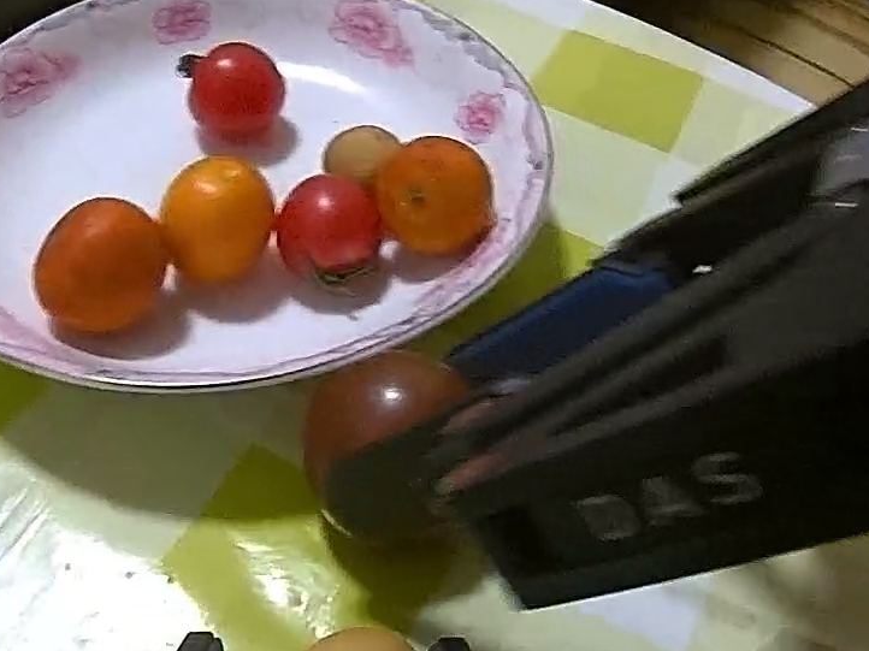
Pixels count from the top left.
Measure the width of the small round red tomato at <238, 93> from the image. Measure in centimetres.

2.9 cm

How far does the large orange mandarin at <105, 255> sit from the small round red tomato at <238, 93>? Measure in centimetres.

7.9 cm

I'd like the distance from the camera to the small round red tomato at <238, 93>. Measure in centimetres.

24.7 cm

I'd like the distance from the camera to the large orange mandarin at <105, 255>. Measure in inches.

7.9 in

